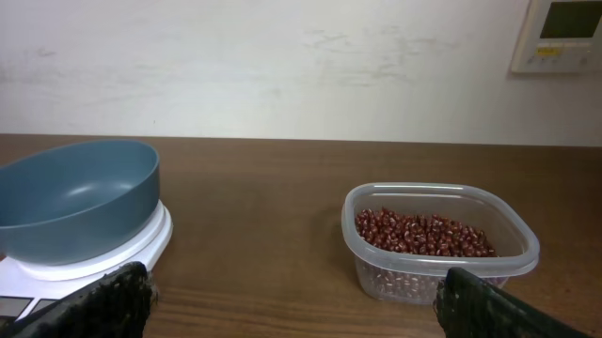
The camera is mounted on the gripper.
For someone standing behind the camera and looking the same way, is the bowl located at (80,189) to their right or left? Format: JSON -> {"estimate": "left"}
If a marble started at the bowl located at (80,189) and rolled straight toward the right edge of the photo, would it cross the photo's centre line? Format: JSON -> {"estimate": "yes"}
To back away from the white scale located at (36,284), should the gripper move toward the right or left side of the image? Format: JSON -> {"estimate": "right"}
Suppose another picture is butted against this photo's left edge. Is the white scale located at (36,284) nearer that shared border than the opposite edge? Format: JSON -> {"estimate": "yes"}
